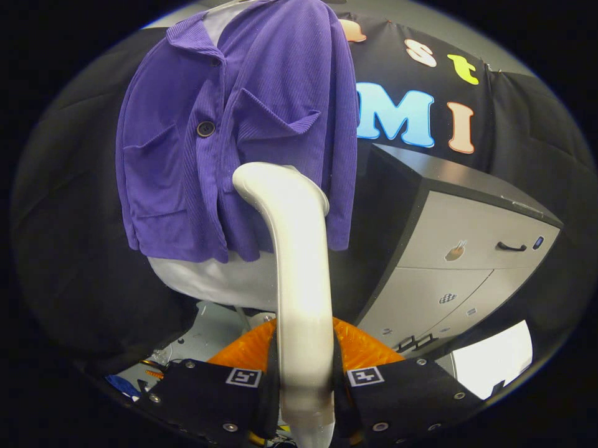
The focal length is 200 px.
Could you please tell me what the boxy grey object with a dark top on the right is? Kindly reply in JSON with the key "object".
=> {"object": "cabinet"}
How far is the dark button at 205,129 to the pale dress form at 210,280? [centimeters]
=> ~28.2 cm
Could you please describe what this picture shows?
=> A robot gripper holds a white, curved, tube-like tool in front of a purple jacket on a pale form, with a grey cabinet and colourful letters on a black backdrop nearby.
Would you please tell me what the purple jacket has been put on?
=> A pale dress form
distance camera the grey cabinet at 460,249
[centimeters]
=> ~23.8 cm
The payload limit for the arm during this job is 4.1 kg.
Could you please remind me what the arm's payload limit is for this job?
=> The arm's payload limit for this job is 4.1 kg.
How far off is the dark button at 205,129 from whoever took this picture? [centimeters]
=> ~19.3 cm
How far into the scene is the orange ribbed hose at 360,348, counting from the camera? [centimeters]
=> ~8.5 cm
